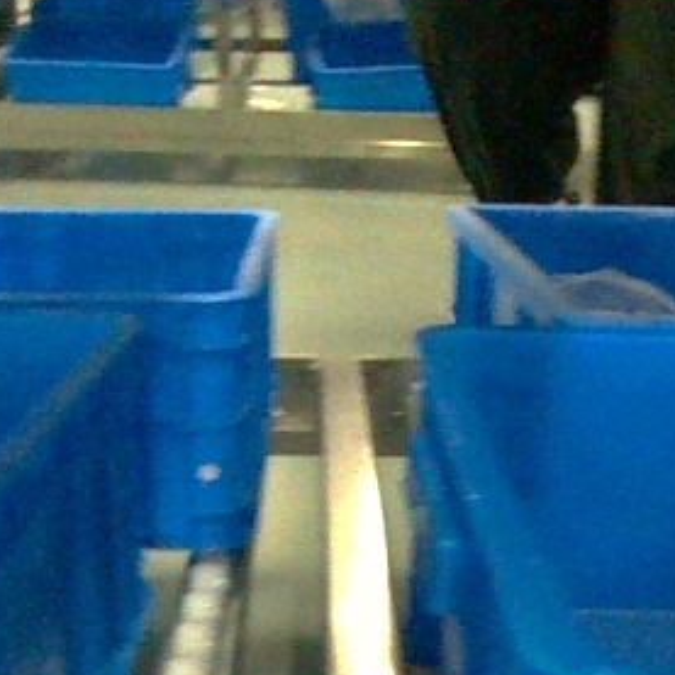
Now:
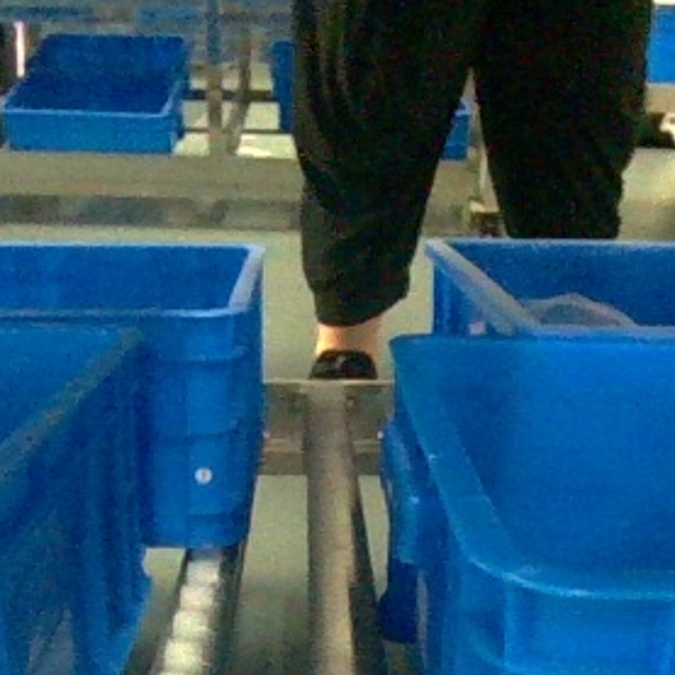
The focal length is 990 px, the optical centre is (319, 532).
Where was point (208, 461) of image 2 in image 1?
[213, 457]
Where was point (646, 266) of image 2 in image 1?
out of view
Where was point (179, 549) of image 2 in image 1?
[182, 552]
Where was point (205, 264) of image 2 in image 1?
[212, 235]
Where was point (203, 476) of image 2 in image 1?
[208, 473]
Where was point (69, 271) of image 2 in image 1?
[67, 240]
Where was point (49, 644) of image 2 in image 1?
out of view
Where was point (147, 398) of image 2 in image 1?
[146, 390]
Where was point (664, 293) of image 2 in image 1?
out of view
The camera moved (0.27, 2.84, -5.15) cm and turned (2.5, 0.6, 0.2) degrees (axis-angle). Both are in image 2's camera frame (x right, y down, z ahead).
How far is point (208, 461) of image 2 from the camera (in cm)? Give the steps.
In image 1: (213, 457)
Lens distortion: small
Corrected for the turn = (213, 457) rotated by (-2.5, -0.6, -0.2) degrees = (203, 501)
Parallax in y = 501 − 461 = 40 px
Pixels from centre = 501 − 532 = -31 px
Depth = (focal length × move down − pixels from centre × move ahead) / parallax = (990 × 2.84 − (-31) × (-5.15)) / 40 = (2811.6 − 159.65) / 40 = 2651.95 / 40 = 66.3 cm
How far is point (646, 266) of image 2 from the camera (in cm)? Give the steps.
In image 1: out of view, so can't triangulate
Estimated depth ≈ 98.2 cm
